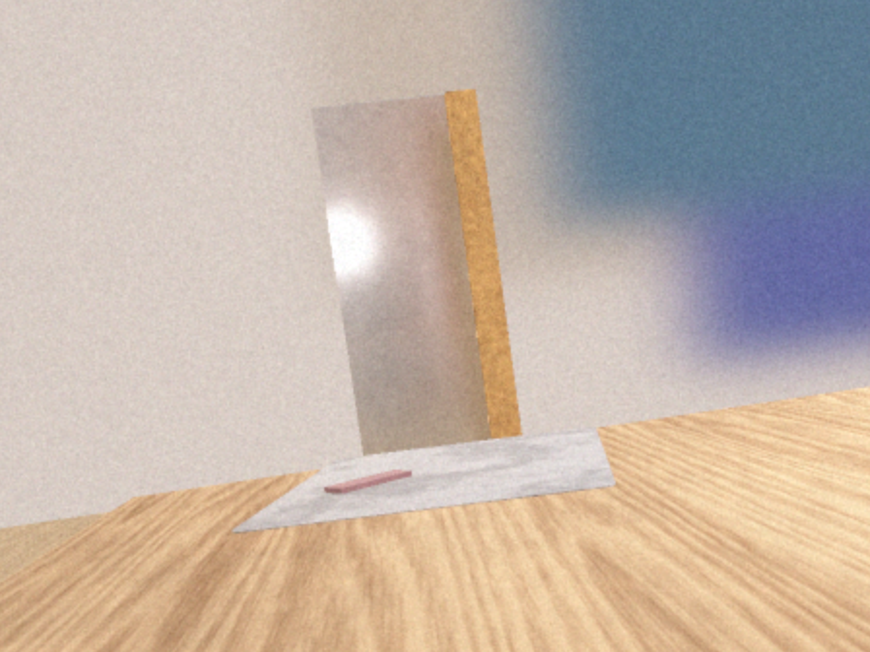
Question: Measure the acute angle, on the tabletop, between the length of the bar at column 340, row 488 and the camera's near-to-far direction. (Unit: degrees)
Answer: about 52 degrees

